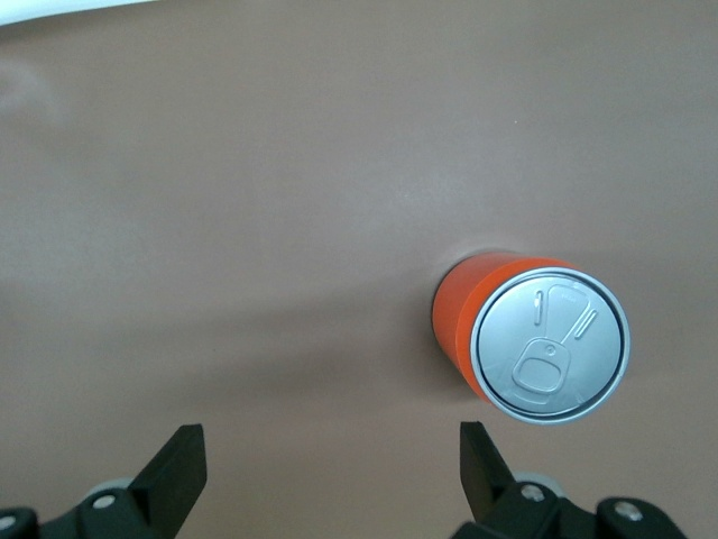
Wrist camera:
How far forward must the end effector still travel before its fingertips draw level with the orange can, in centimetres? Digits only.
27.8
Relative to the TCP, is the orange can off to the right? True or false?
true
